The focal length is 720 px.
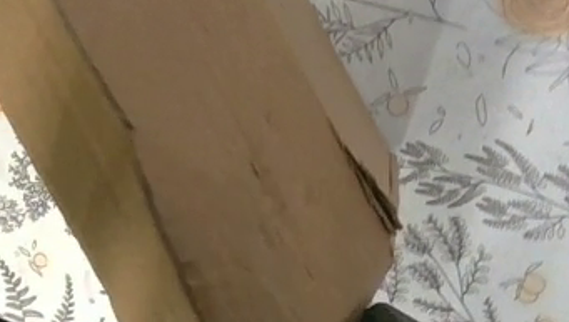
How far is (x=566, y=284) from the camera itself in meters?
0.332

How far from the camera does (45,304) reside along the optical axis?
1.156ft

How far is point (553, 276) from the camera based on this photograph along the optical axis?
33.2 centimetres

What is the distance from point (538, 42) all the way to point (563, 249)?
0.089 metres

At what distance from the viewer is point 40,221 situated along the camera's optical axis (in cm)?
34.8

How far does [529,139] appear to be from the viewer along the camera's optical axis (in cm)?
32.7

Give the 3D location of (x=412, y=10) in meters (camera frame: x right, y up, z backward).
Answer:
(0.053, 0.063, -0.326)

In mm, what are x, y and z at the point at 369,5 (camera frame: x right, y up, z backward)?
(35, 66, -328)

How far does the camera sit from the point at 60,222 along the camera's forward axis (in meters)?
0.347

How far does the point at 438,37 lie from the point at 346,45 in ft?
0.126

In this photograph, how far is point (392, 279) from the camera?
337 mm

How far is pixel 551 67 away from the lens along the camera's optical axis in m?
0.324

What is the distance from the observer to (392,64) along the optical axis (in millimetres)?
329

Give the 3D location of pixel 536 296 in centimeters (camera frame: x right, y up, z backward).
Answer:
(11.0, -6.1, -33.3)
